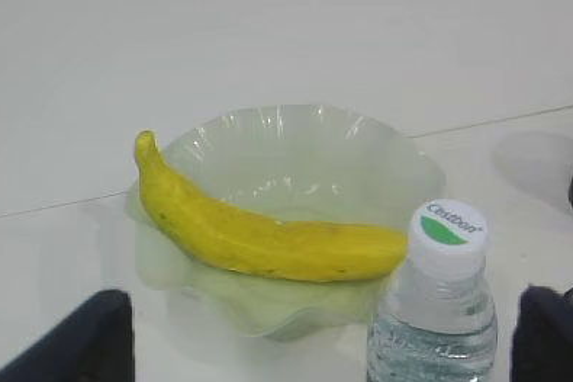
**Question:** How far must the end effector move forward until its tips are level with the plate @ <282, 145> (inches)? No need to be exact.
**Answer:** 17 inches from the fingertips.

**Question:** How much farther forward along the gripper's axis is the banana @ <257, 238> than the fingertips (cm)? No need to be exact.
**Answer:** That'd be 32 centimeters.

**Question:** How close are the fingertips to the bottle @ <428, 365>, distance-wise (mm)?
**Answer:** Around 207 millimeters to the bottle @ <428, 365>.

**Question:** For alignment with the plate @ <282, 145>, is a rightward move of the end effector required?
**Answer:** no

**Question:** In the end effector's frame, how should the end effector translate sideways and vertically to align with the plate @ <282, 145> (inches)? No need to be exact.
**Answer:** Move 1 inch left and 5 inches down.

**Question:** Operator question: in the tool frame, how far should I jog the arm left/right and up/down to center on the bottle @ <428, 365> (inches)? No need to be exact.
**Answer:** It's 2 inches right and 5 inches down.

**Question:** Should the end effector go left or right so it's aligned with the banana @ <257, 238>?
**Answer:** The banana @ <257, 238>? left.

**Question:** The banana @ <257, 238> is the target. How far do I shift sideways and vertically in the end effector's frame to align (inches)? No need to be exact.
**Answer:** Shift 2 inches left and 6 inches down.

